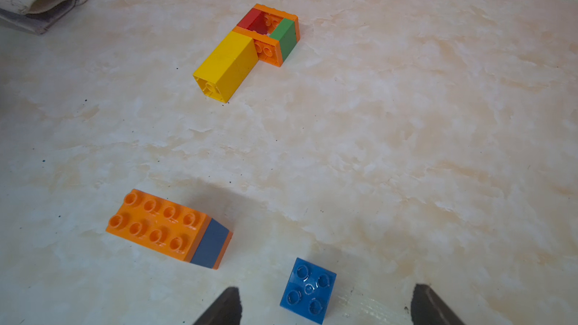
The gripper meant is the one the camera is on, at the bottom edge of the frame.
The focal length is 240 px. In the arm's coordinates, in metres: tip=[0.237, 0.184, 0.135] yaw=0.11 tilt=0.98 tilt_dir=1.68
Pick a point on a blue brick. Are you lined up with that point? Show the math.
Blue brick: at (308, 290)
Where the gripper would land if it went straight down: (326, 306)
Error right in the picture ≈ -0.013 m
Error up in the picture ≈ 0.009 m
Picture right, in the arm's axes = (cos(yaw), sin(yaw)) = (cos(0.11), sin(0.11)) = (0.994, 0.110)
Picture up, in the arm's axes = (-sin(yaw), cos(yaw)) = (-0.110, 0.994)
Move = error right × picture right + error up × picture up = -0.013 × (0.994, 0.110) + 0.009 × (-0.110, 0.994) = (-0.014, 0.008) m
Goal = tip + move = (0.237, 0.184) + (-0.014, 0.008) = (0.223, 0.192) m
Length of the move = √((-0.014)² + 0.008²) = 0.016 m
Lined up (within 0.02 m)? 0.016 < 0.02, so yes
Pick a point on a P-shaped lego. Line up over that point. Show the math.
P-shaped lego: at (248, 49)
Where the gripper would land if it went straight down: (326, 306)
Error right in the picture ≈ -0.097 m
Error up in the picture ≈ 0.260 m
Picture right, in the arm's axes = (cos(yaw), sin(yaw)) = (cos(0.11), sin(0.11)) = (0.994, 0.110)
Picture up, in the arm's axes = (-sin(yaw), cos(yaw)) = (-0.110, 0.994)
Move = error right × picture right + error up × picture up = -0.097 × (0.994, 0.110) + 0.260 × (-0.110, 0.994) = (-0.125, 0.248) m
Goal = tip + move = (0.237, 0.184) + (-0.125, 0.248) = (0.112, 0.432) m
Length of the move = √((-0.125)² + 0.248²) = 0.278 m
Lined up to begin with (within 0.02 m)? 0.278 ≥ 0.02, so no
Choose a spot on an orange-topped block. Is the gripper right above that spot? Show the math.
Orange-topped block: at (166, 226)
Where the gripper would land if it went straight down: (326, 306)
Error right in the picture ≈ -0.115 m
Error up in the picture ≈ 0.046 m
Picture right, in the arm's axes = (cos(yaw), sin(yaw)) = (cos(0.11), sin(0.11)) = (0.994, 0.110)
Picture up, in the arm's axes = (-sin(yaw), cos(yaw)) = (-0.110, 0.994)
Move = error right × picture right + error up × picture up = -0.115 × (0.994, 0.110) + 0.046 × (-0.110, 0.994) = (-0.119, 0.033) m
Goal = tip + move = (0.237, 0.184) + (-0.119, 0.033) = (0.118, 0.217) m
Length of the move = √((-0.119)² + 0.033²) = 0.123 m
Lined up (within 0.02 m)? 0.123 ≥ 0.02, so no
